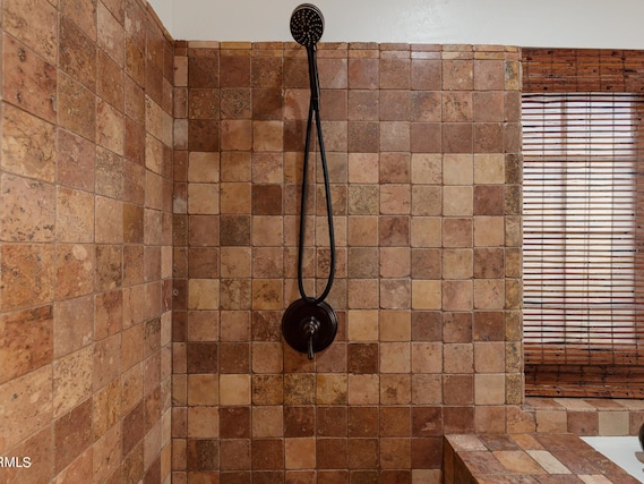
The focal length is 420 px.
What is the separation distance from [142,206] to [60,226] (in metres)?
0.33

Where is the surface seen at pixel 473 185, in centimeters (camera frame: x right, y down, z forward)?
(45, -17, 124)

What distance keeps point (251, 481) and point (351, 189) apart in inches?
35.4

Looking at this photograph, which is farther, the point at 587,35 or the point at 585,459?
the point at 587,35

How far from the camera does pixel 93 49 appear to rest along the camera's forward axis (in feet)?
2.56

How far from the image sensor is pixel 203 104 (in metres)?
1.22

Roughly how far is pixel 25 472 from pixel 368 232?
0.92 m

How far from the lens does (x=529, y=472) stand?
1.04 m

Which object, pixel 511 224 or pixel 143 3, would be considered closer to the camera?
pixel 143 3

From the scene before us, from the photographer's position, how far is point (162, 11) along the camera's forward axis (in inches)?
45.4

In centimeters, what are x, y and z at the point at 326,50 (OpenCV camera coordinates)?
(1, -57, 124)

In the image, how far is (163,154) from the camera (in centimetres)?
116

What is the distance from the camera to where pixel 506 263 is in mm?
1244

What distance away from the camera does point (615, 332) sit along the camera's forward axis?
134 centimetres

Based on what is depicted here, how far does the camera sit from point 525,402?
128 cm

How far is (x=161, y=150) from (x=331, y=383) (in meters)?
0.82

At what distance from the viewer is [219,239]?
1219 mm

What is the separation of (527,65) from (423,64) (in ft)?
1.15

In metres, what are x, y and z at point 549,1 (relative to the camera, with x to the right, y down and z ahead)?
(0.69, -0.73, 1.29)

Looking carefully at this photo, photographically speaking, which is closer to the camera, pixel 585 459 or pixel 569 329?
pixel 585 459

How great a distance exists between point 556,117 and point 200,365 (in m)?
1.34
